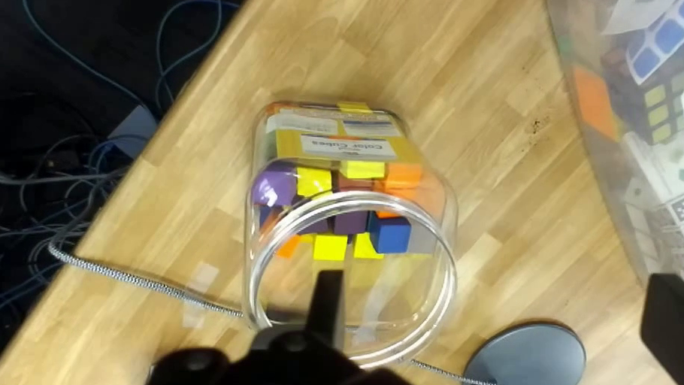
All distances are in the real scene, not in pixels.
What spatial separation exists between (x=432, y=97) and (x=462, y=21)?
0.205 ft

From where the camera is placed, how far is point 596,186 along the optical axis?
0.506 meters

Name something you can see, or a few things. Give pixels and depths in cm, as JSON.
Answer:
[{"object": "jar", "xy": [354, 169], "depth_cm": 32.8}]

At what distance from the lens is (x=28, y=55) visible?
1.101m

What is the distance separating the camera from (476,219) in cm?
51.3

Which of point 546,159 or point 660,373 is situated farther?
point 660,373

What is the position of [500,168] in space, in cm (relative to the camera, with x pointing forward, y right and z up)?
(48.8, 14.3, 2.2)

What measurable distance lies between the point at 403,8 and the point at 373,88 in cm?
6.4

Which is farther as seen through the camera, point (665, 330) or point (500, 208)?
point (500, 208)

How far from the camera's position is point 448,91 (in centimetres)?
45.0

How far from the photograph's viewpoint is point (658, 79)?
12.88 inches

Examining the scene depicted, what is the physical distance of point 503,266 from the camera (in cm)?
54.2

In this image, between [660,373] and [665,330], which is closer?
[665,330]

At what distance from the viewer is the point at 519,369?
23.65 inches

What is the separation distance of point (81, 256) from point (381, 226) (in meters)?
0.261

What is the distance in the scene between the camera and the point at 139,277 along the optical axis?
0.495m

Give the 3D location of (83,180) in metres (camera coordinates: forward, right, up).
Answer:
(1.183, -0.522, 0.022)

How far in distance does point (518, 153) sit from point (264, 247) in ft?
0.884
